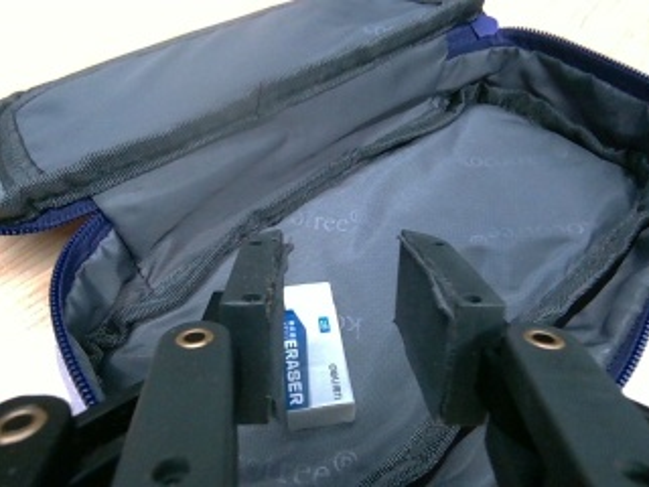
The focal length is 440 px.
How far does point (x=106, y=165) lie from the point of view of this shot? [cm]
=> 12.7 centimetres
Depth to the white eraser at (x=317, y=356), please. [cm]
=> 12.7 centimetres
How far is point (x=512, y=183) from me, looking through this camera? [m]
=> 0.183 metres
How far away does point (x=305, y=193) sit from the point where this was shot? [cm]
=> 17.2 centimetres
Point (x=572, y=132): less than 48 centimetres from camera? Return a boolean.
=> True
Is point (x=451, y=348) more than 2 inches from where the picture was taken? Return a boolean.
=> True
